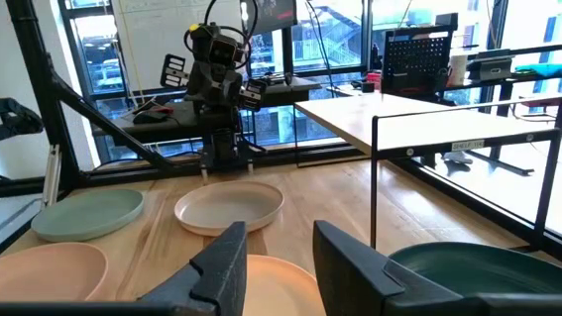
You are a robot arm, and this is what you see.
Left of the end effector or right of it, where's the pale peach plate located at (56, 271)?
Left
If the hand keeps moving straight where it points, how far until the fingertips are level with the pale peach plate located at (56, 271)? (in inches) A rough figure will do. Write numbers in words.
Ten inches
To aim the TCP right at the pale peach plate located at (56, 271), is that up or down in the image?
Down
